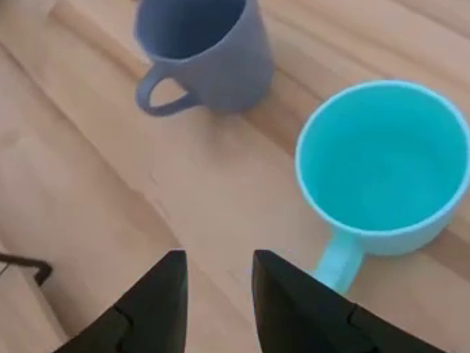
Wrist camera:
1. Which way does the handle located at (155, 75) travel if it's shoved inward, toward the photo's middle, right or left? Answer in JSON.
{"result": "right"}
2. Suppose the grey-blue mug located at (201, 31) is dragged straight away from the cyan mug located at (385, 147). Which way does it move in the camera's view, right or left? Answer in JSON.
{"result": "left"}
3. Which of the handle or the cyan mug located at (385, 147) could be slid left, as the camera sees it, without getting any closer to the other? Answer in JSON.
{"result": "the handle"}
